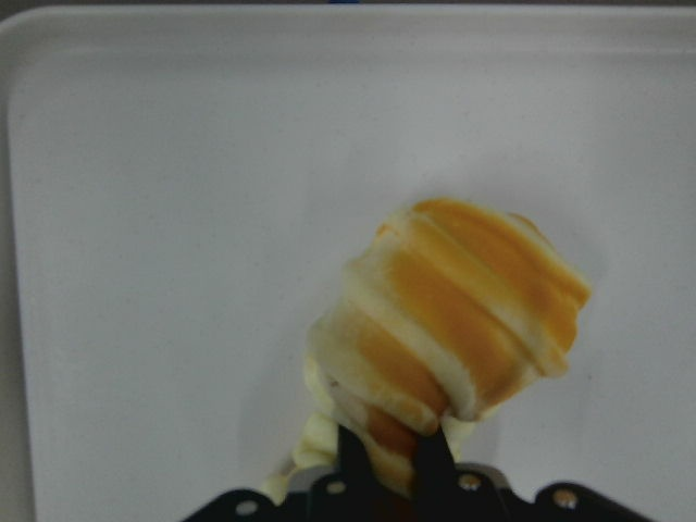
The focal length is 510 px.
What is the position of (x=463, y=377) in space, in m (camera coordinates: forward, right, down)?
(0.138, 0.031, 0.032)

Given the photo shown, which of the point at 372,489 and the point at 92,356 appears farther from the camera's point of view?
the point at 92,356

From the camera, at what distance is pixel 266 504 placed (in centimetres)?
10.7

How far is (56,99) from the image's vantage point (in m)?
0.158

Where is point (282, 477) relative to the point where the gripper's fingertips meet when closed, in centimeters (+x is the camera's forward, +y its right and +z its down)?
(0.7, -3.4, 1.4)

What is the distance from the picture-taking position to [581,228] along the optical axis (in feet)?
0.546

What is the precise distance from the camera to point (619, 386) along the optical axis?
172 mm

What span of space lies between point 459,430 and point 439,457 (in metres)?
0.020

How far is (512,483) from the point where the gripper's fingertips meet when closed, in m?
0.050

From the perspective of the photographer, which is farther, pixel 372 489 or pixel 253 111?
pixel 253 111

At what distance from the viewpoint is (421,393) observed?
0.137 meters

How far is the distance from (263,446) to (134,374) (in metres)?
0.049

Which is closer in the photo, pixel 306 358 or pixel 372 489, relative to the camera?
pixel 372 489

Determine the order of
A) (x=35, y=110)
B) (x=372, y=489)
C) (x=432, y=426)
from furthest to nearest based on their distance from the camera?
(x=35, y=110) → (x=432, y=426) → (x=372, y=489)

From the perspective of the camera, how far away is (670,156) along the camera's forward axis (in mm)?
165

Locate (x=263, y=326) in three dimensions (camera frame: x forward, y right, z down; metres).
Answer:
(0.167, -0.028, 0.022)

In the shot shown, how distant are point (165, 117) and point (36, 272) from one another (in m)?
0.065

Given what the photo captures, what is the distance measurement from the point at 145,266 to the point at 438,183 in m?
0.099

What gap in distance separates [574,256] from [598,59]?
6.3cm

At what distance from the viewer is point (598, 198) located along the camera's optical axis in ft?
0.543

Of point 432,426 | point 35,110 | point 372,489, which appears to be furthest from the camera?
point 35,110

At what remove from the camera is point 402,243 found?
0.481ft

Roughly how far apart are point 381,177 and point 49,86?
0.108 metres

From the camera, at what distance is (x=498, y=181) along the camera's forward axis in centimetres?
16.4

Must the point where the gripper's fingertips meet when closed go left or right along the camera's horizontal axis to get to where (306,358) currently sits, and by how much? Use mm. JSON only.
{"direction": "left", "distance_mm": 25}

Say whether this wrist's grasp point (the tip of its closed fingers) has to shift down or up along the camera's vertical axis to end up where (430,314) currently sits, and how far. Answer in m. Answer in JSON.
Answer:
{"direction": "up", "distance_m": 0.043}

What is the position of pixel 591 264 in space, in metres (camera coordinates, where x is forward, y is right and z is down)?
(0.168, 0.080, 0.001)
